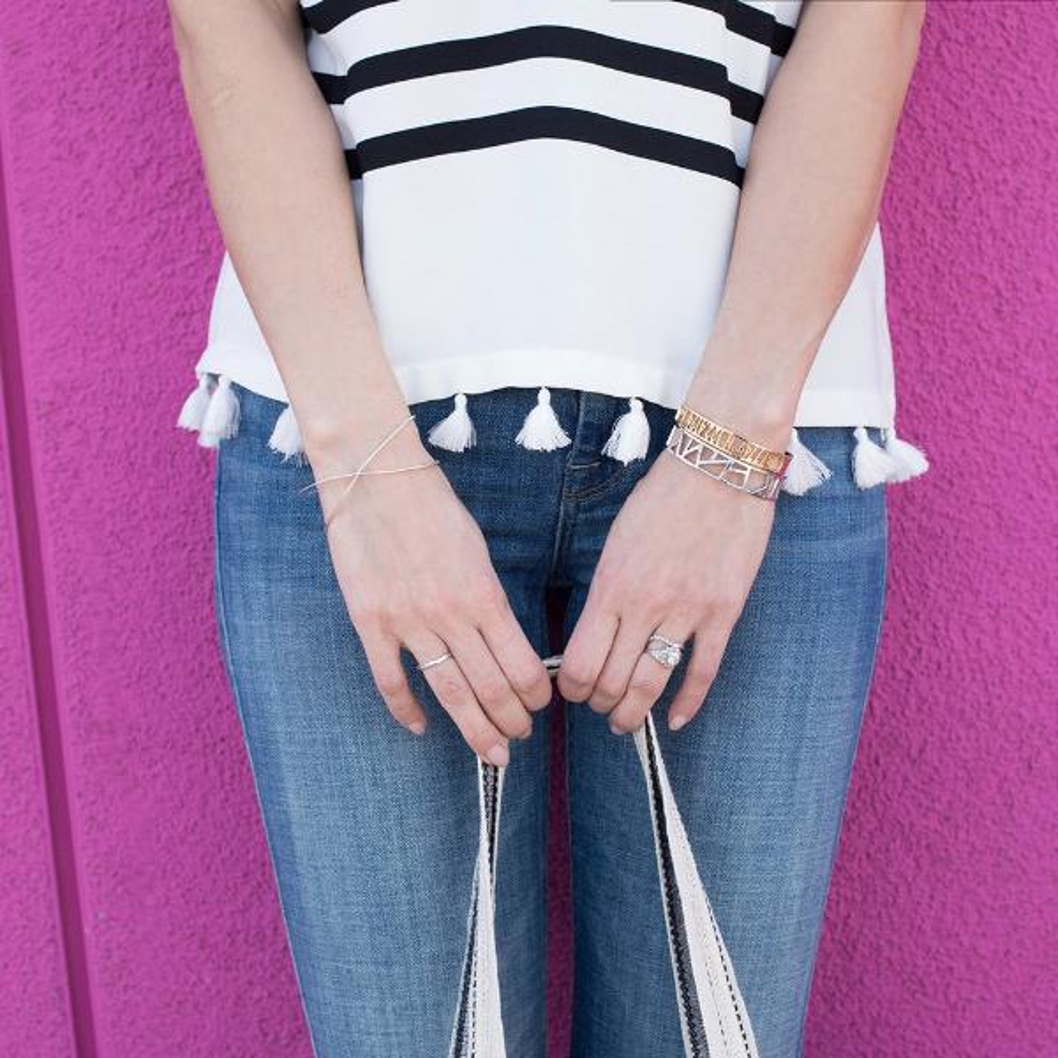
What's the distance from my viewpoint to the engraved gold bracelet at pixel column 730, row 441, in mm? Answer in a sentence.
In camera coordinates, the engraved gold bracelet at pixel column 730, row 441 has a depth of 850mm.
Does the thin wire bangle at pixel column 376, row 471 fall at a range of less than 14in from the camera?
no
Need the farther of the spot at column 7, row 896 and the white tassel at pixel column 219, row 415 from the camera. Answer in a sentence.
Of the spot at column 7, row 896 and the white tassel at pixel column 219, row 415, the one sitting further away is the spot at column 7, row 896.
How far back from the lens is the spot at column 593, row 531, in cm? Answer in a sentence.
Measured from the camera, the spot at column 593, row 531 is 90.4cm away.
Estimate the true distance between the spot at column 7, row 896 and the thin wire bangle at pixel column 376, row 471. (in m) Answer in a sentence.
The distance separating the spot at column 7, row 896 and the thin wire bangle at pixel column 376, row 471 is roughly 0.576m.
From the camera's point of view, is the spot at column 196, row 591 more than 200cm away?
no
